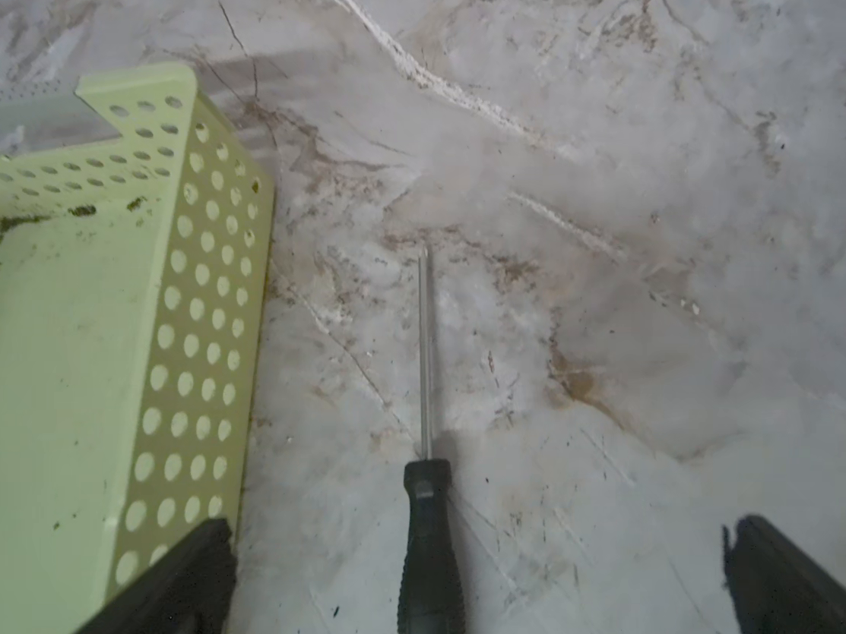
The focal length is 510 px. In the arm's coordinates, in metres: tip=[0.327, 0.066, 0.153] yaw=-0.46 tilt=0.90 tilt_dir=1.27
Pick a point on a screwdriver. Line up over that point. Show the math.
Screwdriver: pixel (430, 597)
Where the gripper would land: (538, 514)
Gap right in the picture ~ -0.040 m
Gap up in the picture ~ -0.025 m
Picture right, in the arm's axes = (cos(yaw), sin(yaw)) = (cos(-0.46), sin(-0.46)) = (0.896, -0.444)
Picture up, in the arm's axes = (-sin(yaw), cos(yaw)) = (0.444, 0.896)
Move = gap right * picture right + gap up * picture up = -0.040 * (0.896, -0.444) + (-0.025) * (0.444, 0.896) = (-0.047, -0.005) m
Target = tip + move = (0.327, 0.066) + (-0.047, -0.005) = (0.280, 0.061) m
Length of the move = sqrt((-0.047)**2 + (-0.005)**2) = 0.047 m
Already lined up (within 0.02 m)? 0.047 >= 0.02, so no
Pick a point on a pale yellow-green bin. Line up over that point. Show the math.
Pale yellow-green bin: pixel (15, 309)
Where the gripper would land: (538, 514)
Gap right in the picture ~ -0.299 m
Gap up in the picture ~ 0.101 m
Picture right, in the arm's axes = (cos(yaw), sin(yaw)) = (cos(-0.46), sin(-0.46)) = (0.896, -0.444)
Picture up, in the arm's axes = (-sin(yaw), cos(yaw)) = (0.444, 0.896)
Move = gap right * picture right + gap up * picture up = -0.299 * (0.896, -0.444) + 0.101 * (0.444, 0.896) = (-0.223, 0.223) m
Target = tip + move = (0.327, 0.066) + (-0.223, 0.223) = (0.104, 0.289) m
Length of the move = sqrt((-0.223)**2 + 0.223**2) = 0.315 m
Already lined up (within 0.02 m)? 0.315 >= 0.02, so no
